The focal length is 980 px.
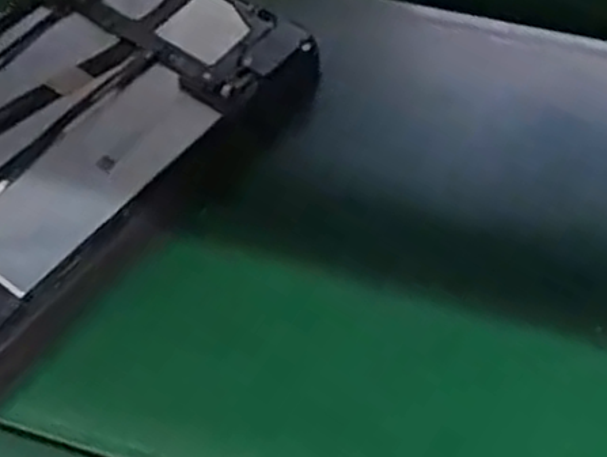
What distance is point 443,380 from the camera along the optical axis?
0.45 m

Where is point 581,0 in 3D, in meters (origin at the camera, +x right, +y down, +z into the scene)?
(0.222, -0.181, 0.777)

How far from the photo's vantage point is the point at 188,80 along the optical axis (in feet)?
1.62

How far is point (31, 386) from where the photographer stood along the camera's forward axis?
0.41 meters

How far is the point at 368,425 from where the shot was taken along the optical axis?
0.42 meters

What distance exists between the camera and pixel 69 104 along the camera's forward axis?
48.8 centimetres

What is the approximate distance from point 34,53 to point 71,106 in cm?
5.3

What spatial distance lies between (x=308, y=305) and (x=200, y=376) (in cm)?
6.2

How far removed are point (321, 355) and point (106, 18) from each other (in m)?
0.23

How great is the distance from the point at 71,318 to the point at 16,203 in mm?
69

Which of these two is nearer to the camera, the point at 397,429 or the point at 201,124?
the point at 397,429

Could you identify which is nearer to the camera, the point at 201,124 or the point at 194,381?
the point at 194,381

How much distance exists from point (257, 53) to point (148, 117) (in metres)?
0.07

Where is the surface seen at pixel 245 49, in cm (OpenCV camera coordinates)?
(-3.0, -9.1, 50.1)

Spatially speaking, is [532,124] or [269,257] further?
[532,124]

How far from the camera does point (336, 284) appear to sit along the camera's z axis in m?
0.46

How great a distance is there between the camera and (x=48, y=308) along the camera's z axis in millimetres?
425

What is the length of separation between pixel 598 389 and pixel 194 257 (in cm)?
19.5

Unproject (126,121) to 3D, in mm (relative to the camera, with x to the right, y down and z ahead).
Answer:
(-87, -52, 481)

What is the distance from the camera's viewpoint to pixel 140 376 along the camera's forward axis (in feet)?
1.37

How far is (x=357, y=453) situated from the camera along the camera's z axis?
0.41 m
